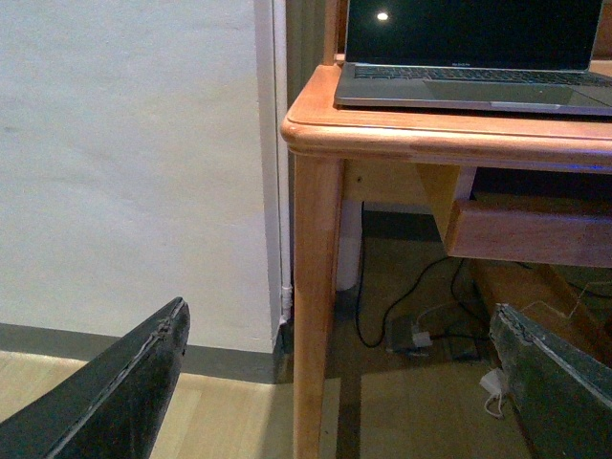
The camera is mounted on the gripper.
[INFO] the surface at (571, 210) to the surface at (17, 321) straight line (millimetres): 1174
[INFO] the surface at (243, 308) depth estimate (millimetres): 838
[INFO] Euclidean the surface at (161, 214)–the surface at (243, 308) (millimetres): 268
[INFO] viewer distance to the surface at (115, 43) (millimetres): 570
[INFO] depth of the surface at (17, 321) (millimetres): 959
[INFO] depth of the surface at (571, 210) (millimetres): 303
